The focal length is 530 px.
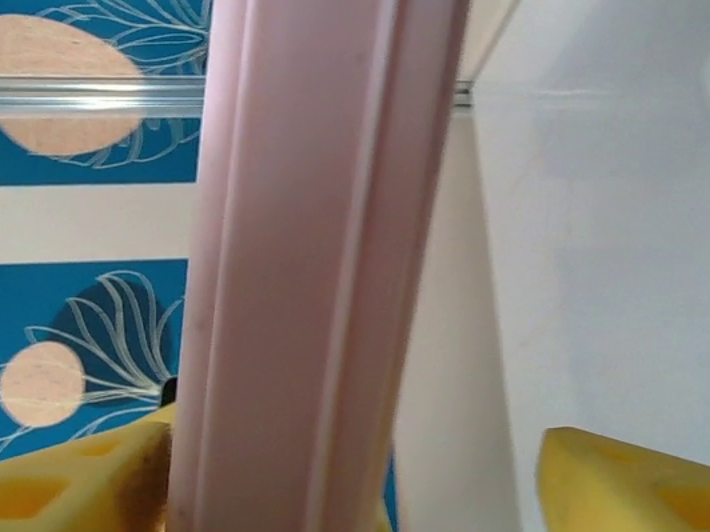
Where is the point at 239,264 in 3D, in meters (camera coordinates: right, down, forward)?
(-0.014, 0.000, 0.064)

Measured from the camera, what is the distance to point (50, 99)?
70.7cm

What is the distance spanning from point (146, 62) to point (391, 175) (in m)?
0.721

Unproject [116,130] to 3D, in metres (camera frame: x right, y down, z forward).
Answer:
(-0.331, -0.189, 0.722)

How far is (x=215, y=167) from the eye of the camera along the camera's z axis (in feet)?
0.207

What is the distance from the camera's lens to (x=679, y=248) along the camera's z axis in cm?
33.1

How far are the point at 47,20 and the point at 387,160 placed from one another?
0.693m

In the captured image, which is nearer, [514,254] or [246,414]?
[246,414]

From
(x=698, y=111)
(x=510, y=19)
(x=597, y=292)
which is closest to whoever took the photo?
(x=698, y=111)

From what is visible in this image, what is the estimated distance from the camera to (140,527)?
8.1 cm

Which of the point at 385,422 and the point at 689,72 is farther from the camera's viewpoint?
the point at 689,72

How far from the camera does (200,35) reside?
0.635 meters

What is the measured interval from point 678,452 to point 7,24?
774 millimetres

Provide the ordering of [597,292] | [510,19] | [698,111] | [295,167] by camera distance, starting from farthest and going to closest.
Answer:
[510,19]
[597,292]
[698,111]
[295,167]

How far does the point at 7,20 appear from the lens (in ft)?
1.930

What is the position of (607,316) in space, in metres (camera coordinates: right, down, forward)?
(0.199, 0.040, 0.413)

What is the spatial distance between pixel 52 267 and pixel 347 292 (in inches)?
28.47

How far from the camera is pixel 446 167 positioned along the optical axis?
2.515 ft

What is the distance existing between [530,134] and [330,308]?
20.92 inches

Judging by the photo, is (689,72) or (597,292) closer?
(689,72)

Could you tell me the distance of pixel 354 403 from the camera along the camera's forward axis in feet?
0.225

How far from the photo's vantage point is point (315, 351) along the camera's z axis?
0.066 m

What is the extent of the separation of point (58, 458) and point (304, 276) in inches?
1.86
